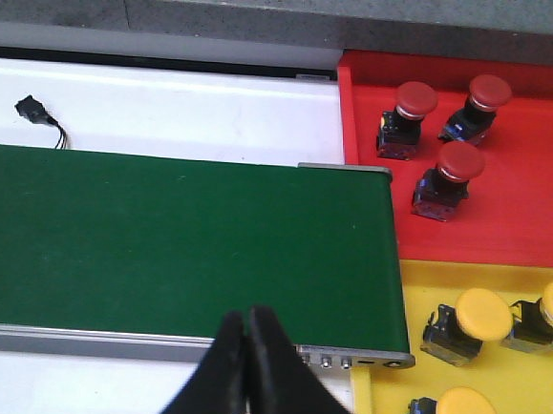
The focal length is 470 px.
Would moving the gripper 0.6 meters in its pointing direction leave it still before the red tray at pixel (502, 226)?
no

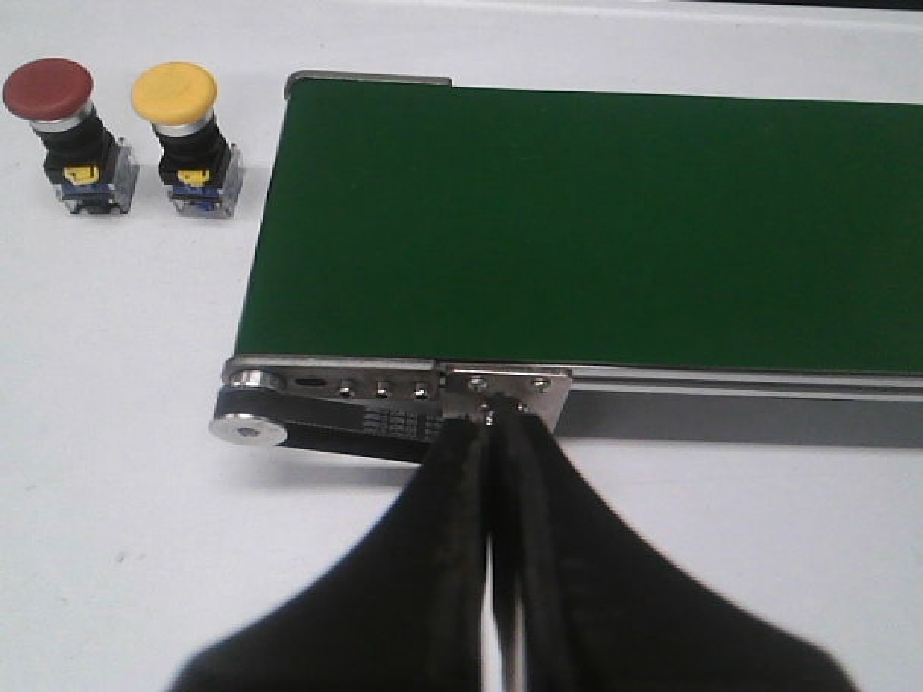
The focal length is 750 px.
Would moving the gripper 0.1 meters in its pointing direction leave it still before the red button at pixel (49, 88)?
yes

